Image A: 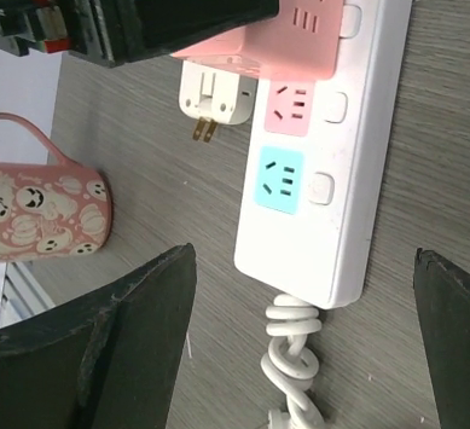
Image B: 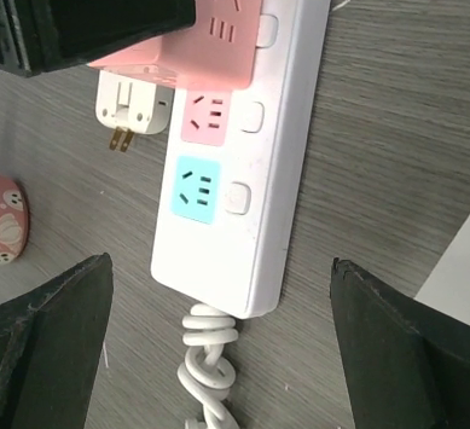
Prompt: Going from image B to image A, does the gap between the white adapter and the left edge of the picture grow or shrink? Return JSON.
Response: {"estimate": "grow"}

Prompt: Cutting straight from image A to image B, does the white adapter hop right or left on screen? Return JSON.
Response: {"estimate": "left"}

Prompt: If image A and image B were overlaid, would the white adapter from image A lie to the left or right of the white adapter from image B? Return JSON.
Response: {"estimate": "right"}

